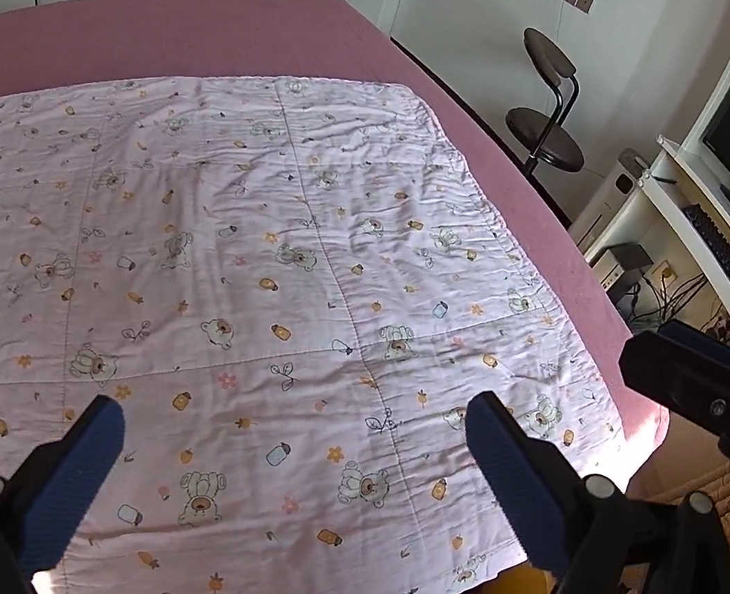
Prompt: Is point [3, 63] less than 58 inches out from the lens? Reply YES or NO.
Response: YES.

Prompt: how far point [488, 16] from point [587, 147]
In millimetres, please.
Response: 975 millimetres.

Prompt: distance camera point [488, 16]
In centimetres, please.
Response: 193.6 centimetres.

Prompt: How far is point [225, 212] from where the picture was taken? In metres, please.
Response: 0.583 metres.

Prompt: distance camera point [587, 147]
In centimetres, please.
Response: 165.2 centimetres.

